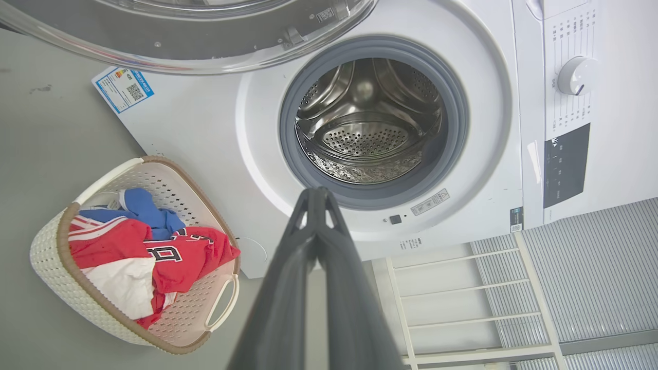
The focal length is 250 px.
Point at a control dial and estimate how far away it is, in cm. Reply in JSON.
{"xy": [579, 76], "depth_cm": 37.5}
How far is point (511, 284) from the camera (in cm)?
169.6
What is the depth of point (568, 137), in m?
0.441
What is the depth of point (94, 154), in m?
0.469
